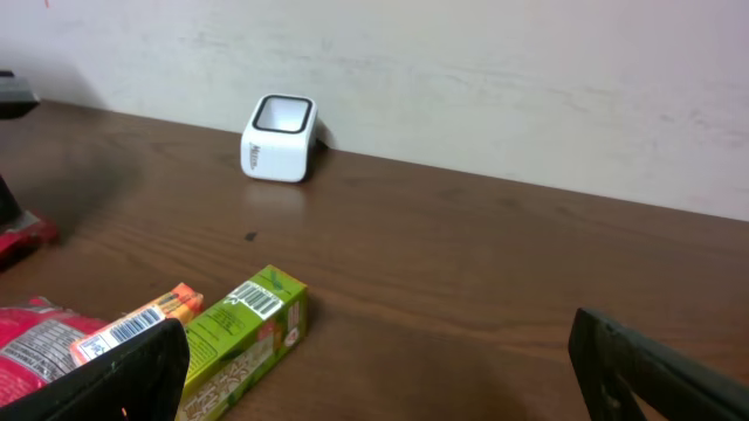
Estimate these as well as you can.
- The gripper needs to line up with the barcode near [138, 321]; what side-to-side move does that take? Write numbers in words.
- Left fourteen centimetres
- What lateral offset do the fingertips have to make up to be aligned with the orange packet near [178, 304]? Write numbers in words.
- Left twelve centimetres
- right shift needed to reach the white scanner near [279, 130]?
- No
- Work out how far left or right the green box near [246, 332] is from the claw. Write numbers in words.
- Left seven centimetres
